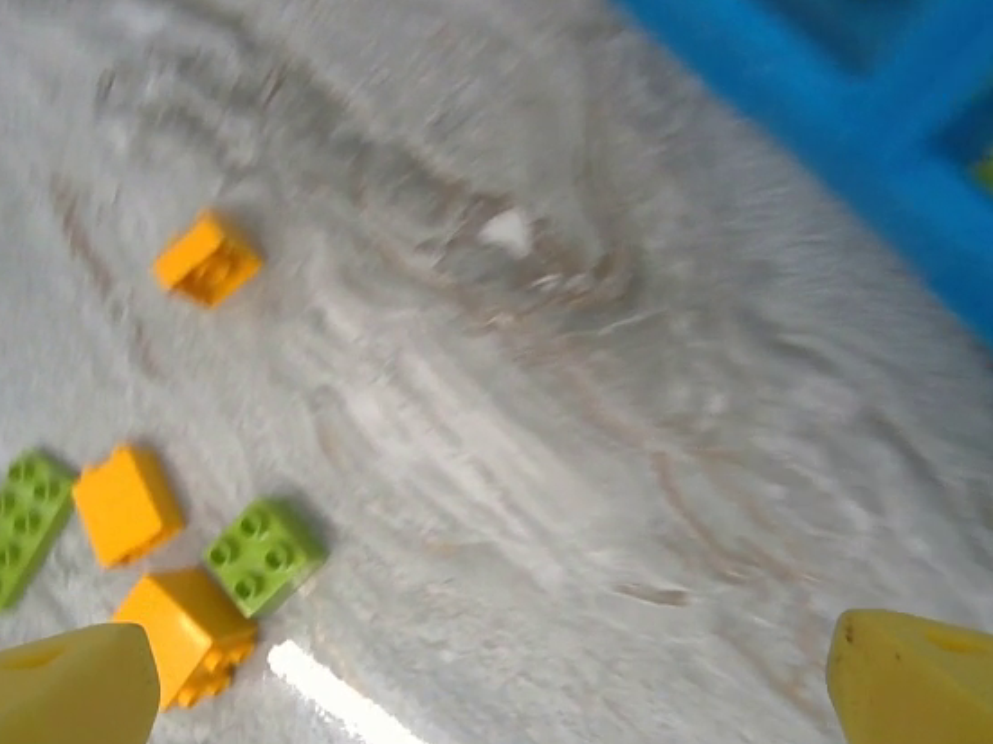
Operator: If the single orange brick at pixel (x=209, y=256) is dragged toward the long green brick at pixel (x=11, y=525), which side of the single orange brick at pixel (x=209, y=256) trails, right or left?
Robot: right
Operator: After a vertical flip of this frame, where would the long green brick at pixel (x=11, y=525) appear: left or right?
Robot: left
Operator: Suppose a hand presses on the camera-view right side of the small green brick at pixel (x=265, y=557) and shoves it sideways; will the small green brick at pixel (x=265, y=557) go away from the gripper or toward the gripper?
Robot: away from the gripper
Operator: With the camera's rightward direction counted as positive, is the sideways correction the gripper needs to line up with the small green brick at pixel (x=265, y=557) positive or negative?
Robot: negative
Operator: To spot the single orange brick at pixel (x=209, y=256) near the beginning of an edge-to-edge sweep of the photo, should the sweep begin at the right or left edge?
Robot: left
